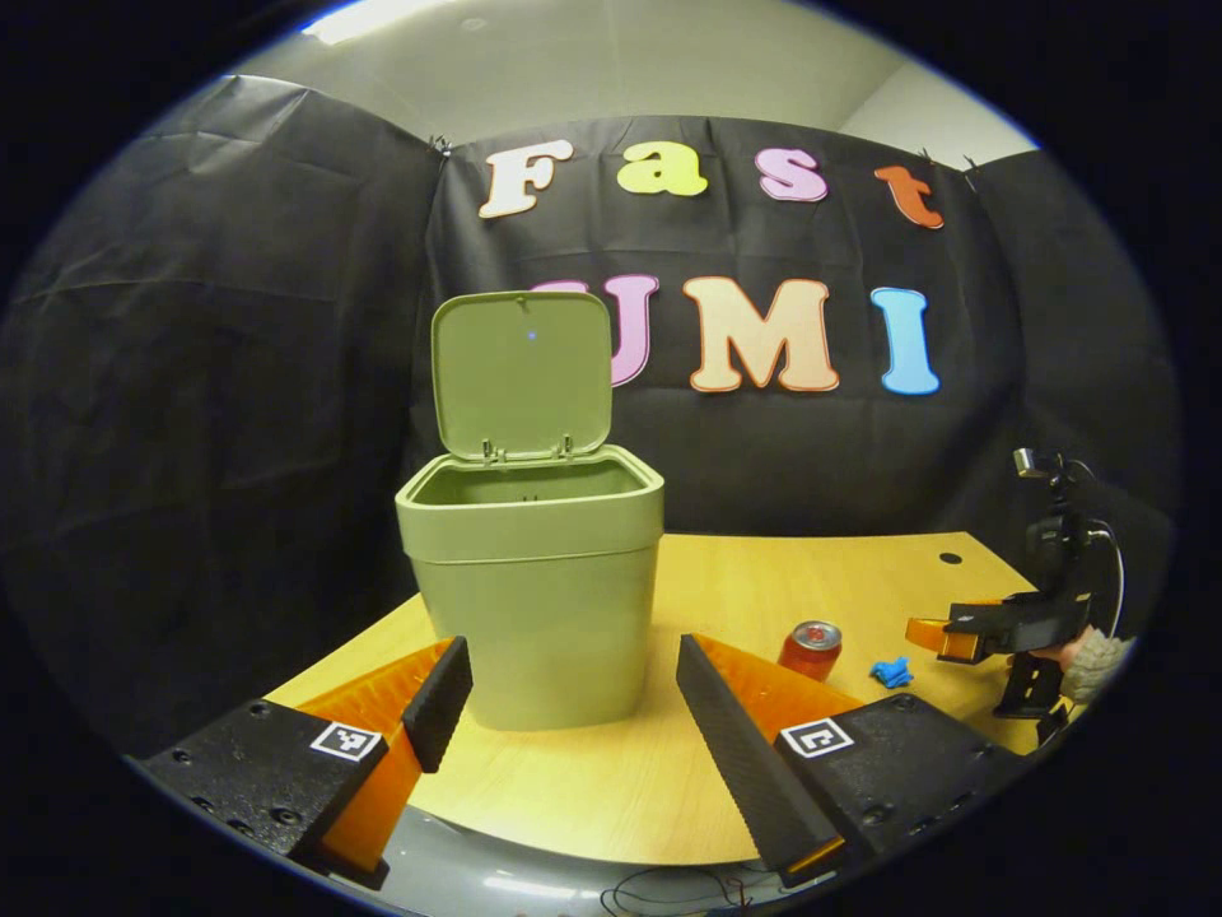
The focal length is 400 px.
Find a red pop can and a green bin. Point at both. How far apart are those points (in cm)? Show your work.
Red pop can: at (812, 647), depth: about 29.2 cm
Green bin: at (530, 511), depth: about 26.7 cm
Gap across the image: about 29.6 cm
Depth gap = 29.2 - 26.7 = 2.5 cm
Distance = sqrt(gap across the image^2 + depth gap^2) = sqrt(29.6^2 + 2.5^2) = 29.7 cm
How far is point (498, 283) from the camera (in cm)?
88.9
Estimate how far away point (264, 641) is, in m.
0.518
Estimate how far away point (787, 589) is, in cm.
55.1
